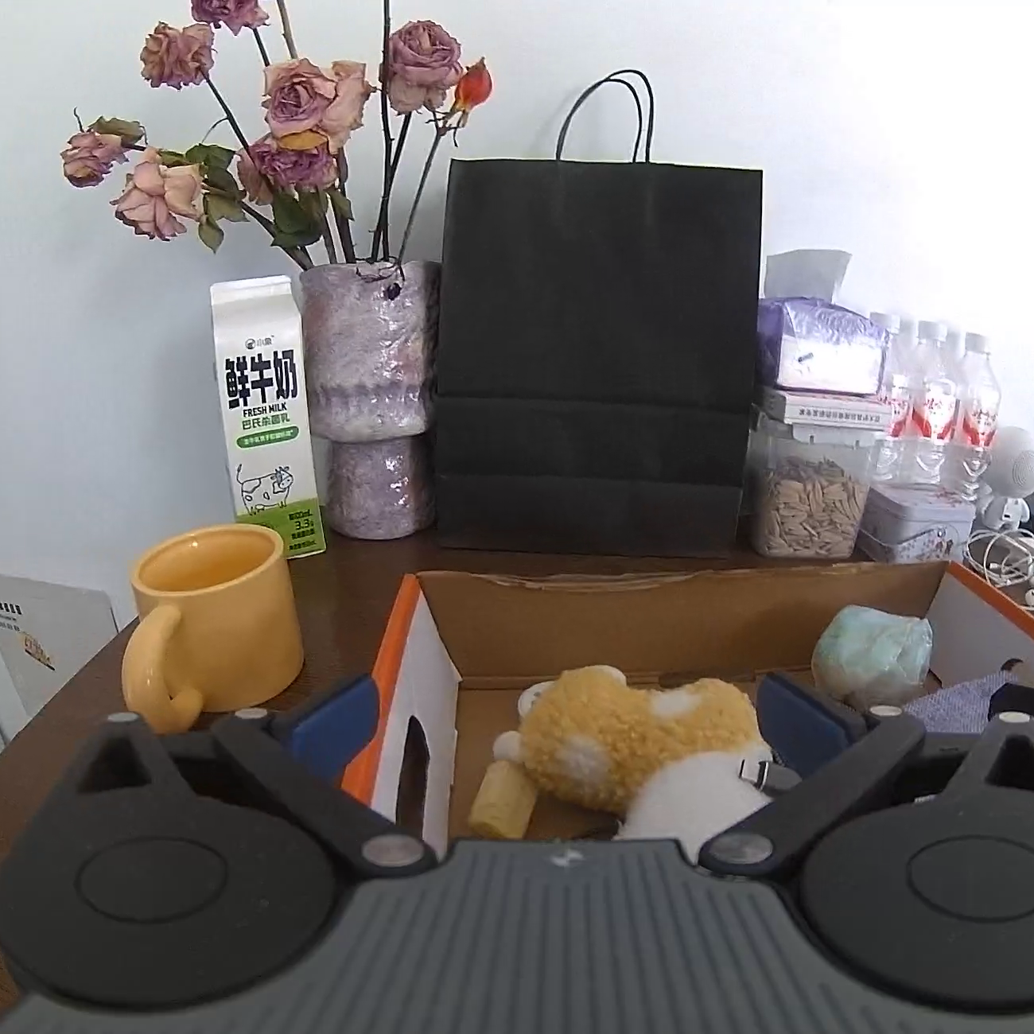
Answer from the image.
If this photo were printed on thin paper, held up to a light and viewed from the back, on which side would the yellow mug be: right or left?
right
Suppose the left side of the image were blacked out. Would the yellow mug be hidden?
yes
